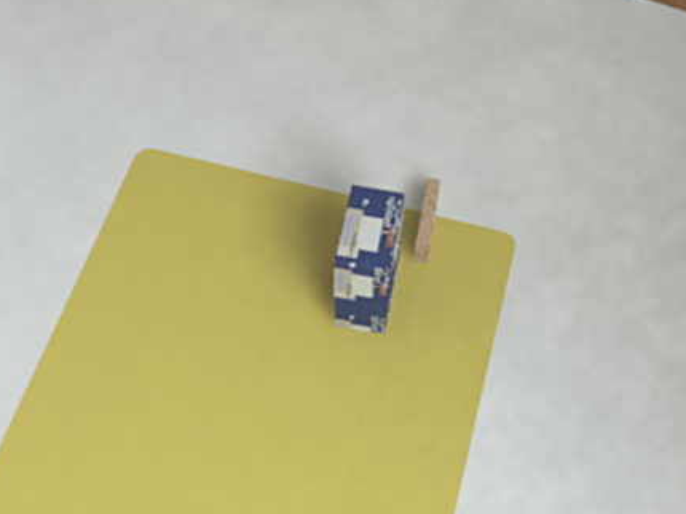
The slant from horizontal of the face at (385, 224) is 0°.
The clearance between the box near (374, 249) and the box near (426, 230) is 11 mm.
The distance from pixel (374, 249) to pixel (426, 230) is 96 mm.
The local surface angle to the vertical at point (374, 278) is 0°.
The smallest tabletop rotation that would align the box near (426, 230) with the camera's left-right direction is 79°.
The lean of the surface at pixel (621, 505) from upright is 90°.
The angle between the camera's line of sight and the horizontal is 58°.
